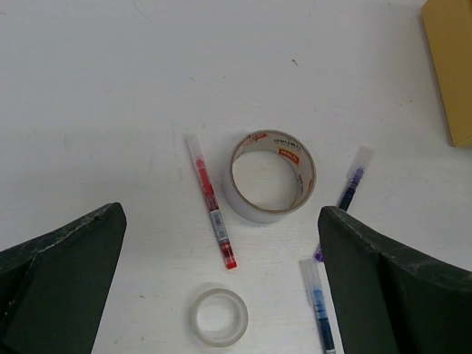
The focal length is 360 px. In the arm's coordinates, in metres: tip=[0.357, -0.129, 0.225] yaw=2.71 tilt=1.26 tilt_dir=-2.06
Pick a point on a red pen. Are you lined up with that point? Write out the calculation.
Red pen: pixel (216, 217)
Where the gripper would land if lowered straight down: (191, 267)
Error right in the image ≈ 0.022 m
Error up in the image ≈ 0.046 m
Image right, in the arm's axes = (cos(yaw), sin(yaw)) = (cos(2.71), sin(2.71)) = (-0.908, 0.418)
Image up, in the arm's axes = (-sin(yaw), cos(yaw)) = (-0.418, -0.908)
Move = error right · image right + error up · image up = 0.022 · (-0.908, 0.418) + 0.046 · (-0.418, -0.908) = (-0.039, -0.033) m
Goal = tip + move = (0.357, -0.129) + (-0.039, -0.033) = (0.318, -0.162) m
Distance to move = √((-0.039)² + (-0.033)²) = 0.051 m
Lined up (within 0.02 m)? 0.051 ≥ 0.02, so no
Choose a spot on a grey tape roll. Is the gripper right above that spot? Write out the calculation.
Grey tape roll: pixel (274, 142)
Where the gripper would land if lowered straight down: (191, 267)
Error right in the image ≈ 0.076 m
Error up in the image ≈ 0.121 m
Image right, in the arm's axes = (cos(yaw), sin(yaw)) = (cos(2.71), sin(2.71)) = (-0.908, 0.418)
Image up, in the arm's axes = (-sin(yaw), cos(yaw)) = (-0.418, -0.908)
Move = error right · image right + error up · image up = 0.076 · (-0.908, 0.418) + 0.121 · (-0.418, -0.908) = (-0.120, -0.078) m
Goal = tip + move = (0.357, -0.129) + (-0.120, -0.078) = (0.237, -0.207) m
Distance to move = √((-0.120)² + (-0.078)²) = 0.143 m
Lined up (within 0.02 m)? 0.143 ≥ 0.02, so no
